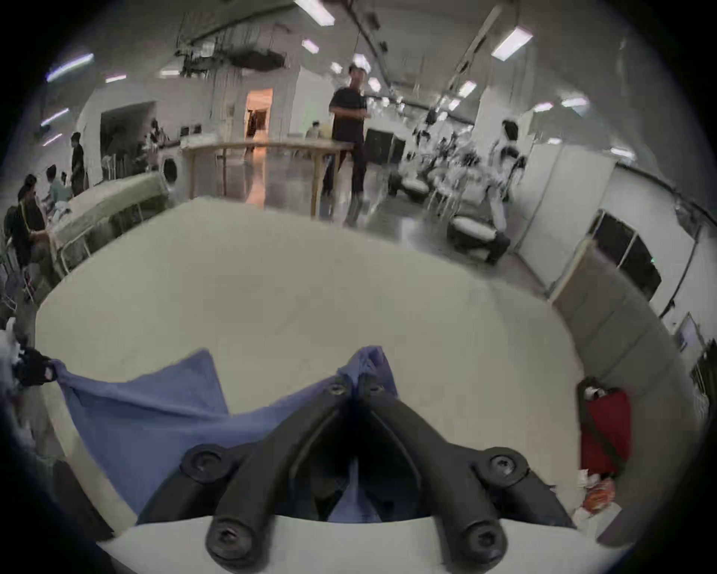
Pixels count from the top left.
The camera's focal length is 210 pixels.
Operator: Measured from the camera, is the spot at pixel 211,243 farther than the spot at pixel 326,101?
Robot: No.
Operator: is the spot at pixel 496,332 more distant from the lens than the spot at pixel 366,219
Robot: No.
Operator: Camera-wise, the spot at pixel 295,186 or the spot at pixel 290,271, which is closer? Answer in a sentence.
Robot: Depth-wise, of the spot at pixel 295,186 and the spot at pixel 290,271, the nearer is the spot at pixel 290,271.
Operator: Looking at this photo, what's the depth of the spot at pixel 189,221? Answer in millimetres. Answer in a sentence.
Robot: The z-distance from the camera to the spot at pixel 189,221 is 724 millimeters.
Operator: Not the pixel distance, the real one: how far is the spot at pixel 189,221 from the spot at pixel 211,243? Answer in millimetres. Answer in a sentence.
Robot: The vector from the spot at pixel 189,221 to the spot at pixel 211,243 has a length of 306 millimeters.
